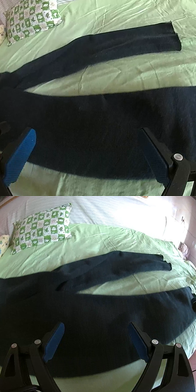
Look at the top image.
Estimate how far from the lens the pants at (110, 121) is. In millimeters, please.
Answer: 186mm
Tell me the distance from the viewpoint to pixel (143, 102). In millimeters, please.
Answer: 183mm
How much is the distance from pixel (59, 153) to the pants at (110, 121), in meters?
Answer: 0.090m
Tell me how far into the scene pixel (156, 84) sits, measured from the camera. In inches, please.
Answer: 7.7in
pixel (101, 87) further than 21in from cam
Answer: no
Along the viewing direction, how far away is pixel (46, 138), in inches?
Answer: 8.2in
